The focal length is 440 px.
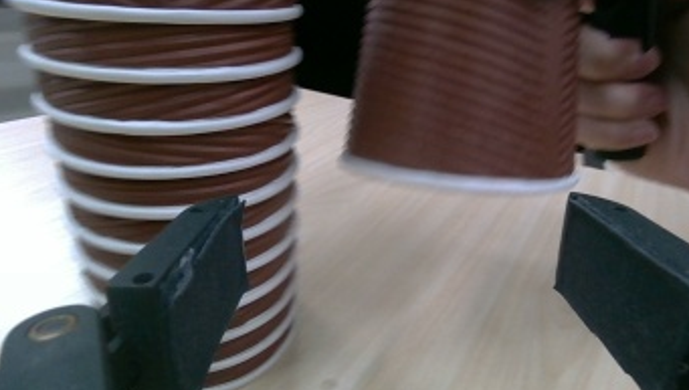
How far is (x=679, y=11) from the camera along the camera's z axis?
0.598 ft

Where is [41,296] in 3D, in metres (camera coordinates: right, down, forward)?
(-0.154, 0.051, 0.228)

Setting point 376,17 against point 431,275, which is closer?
point 376,17

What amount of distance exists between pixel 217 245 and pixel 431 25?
8.6 cm

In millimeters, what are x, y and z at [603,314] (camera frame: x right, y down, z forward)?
(52, 24, 85)

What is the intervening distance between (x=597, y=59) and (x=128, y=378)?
203 millimetres

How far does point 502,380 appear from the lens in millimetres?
192

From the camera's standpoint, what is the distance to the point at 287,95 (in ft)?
0.52

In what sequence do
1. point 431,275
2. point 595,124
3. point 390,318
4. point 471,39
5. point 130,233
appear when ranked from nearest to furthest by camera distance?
point 471,39, point 130,233, point 595,124, point 390,318, point 431,275

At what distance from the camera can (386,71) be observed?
0.14m

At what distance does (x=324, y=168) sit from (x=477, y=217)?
14.0 cm

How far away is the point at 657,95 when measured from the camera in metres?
0.19

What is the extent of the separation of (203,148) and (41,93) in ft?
0.18

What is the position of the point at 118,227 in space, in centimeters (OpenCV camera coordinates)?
(-7.3, 1.0, 14.4)

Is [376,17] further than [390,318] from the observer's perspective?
No

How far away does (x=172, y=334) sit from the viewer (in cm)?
6.9

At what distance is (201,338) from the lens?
0.263 feet

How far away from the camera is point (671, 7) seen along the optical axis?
0.19m

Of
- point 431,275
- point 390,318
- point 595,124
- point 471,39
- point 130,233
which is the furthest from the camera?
point 431,275

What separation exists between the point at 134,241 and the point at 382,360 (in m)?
0.12

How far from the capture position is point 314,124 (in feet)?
1.65

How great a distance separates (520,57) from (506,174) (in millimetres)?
34

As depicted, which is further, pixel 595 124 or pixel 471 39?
pixel 595 124
